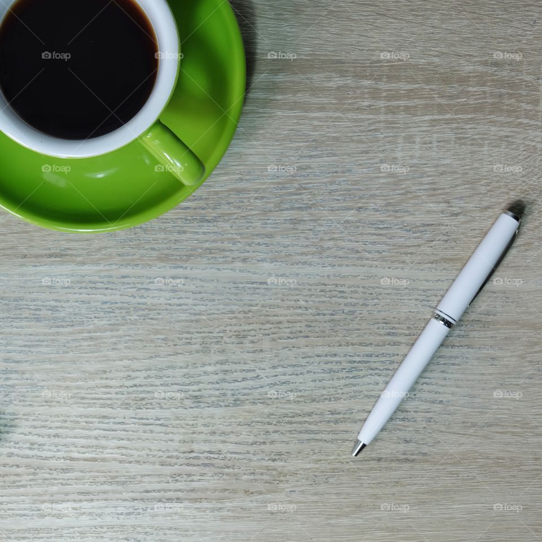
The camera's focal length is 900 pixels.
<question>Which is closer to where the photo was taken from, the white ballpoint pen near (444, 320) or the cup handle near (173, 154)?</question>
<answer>cup handle</answer>
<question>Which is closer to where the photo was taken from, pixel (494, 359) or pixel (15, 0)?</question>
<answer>pixel (15, 0)</answer>
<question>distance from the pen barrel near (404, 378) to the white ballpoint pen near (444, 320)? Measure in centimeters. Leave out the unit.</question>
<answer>3.2</answer>
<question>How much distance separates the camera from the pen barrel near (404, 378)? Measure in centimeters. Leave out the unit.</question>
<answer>41.1</answer>
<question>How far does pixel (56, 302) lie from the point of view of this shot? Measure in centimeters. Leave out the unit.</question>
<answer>41.1</answer>
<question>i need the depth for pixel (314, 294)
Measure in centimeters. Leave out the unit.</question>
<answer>41.7</answer>
